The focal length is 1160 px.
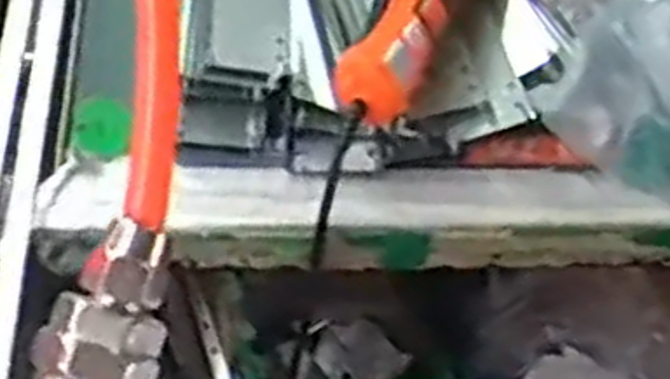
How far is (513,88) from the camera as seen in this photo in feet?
2.520

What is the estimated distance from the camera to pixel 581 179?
764 mm

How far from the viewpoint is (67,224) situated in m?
0.711

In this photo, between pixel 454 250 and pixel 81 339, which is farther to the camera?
pixel 454 250

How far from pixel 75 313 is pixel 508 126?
0.571m

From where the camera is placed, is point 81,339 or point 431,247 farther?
point 431,247

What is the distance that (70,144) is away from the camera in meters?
0.755

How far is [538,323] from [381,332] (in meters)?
0.138

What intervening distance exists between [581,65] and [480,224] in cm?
14.2

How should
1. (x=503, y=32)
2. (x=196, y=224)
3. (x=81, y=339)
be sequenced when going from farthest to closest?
(x=503, y=32) → (x=196, y=224) → (x=81, y=339)

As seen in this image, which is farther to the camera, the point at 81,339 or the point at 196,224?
the point at 196,224

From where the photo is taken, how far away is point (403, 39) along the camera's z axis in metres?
0.713

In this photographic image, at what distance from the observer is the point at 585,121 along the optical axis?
773 mm

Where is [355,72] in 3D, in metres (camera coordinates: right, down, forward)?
(0.012, -0.072, 0.709)

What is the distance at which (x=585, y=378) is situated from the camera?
3.345 feet

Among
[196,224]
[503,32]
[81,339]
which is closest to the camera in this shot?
[81,339]

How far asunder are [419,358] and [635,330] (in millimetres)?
195

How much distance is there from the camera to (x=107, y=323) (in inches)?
8.50

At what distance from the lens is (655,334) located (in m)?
1.032

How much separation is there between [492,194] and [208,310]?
1.499 ft

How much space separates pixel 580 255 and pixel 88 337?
0.573 metres

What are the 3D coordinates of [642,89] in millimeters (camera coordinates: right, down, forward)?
(200, -64, 744)

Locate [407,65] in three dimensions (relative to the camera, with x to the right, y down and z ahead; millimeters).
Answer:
(44, -76, 710)
